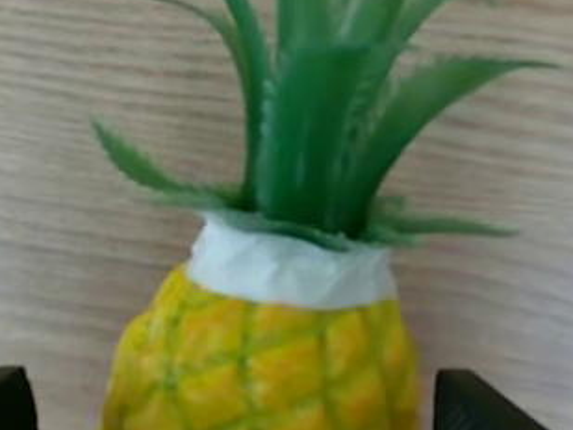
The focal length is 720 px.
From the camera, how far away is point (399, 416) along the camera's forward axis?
119 millimetres

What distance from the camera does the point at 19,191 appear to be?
6.74 inches

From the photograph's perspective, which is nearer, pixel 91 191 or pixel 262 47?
pixel 262 47

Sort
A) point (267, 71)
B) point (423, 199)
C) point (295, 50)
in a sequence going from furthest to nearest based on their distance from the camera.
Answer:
point (423, 199), point (267, 71), point (295, 50)

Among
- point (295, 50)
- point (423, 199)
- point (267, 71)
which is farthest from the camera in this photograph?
point (423, 199)

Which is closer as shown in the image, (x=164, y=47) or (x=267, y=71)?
(x=267, y=71)

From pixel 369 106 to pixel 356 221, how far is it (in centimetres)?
2.0

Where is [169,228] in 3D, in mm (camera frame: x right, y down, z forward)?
(-27, 3, 169)

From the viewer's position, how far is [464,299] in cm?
16.5

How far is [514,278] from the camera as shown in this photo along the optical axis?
0.540 ft

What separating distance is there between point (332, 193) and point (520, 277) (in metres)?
0.069

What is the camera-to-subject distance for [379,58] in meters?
0.103

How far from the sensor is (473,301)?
0.165 metres

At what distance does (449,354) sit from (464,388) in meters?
0.059

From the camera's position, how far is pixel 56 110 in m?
0.172

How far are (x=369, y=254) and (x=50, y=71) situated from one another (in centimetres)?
9.6

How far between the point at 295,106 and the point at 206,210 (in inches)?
1.06

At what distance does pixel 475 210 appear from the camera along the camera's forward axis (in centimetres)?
16.6

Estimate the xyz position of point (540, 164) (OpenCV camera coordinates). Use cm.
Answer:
(5.9, -1.2, 16.6)

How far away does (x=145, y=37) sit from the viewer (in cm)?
17.2

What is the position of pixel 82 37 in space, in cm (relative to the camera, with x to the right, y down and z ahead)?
(-4.8, -4.2, 17.2)

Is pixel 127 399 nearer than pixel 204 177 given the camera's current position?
Yes

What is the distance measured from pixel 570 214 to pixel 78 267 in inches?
4.54
